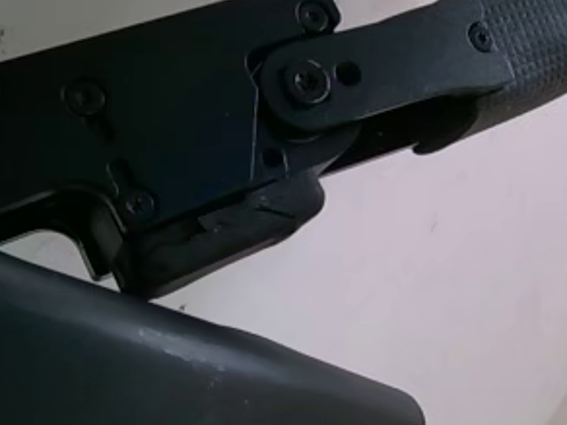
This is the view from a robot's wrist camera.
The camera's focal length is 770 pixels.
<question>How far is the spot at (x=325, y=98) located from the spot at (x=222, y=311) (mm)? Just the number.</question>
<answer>166</answer>
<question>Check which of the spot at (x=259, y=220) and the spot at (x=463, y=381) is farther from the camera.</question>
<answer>spot at (x=463, y=381)</answer>
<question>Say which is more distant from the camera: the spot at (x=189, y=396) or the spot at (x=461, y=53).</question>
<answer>spot at (x=461, y=53)</answer>
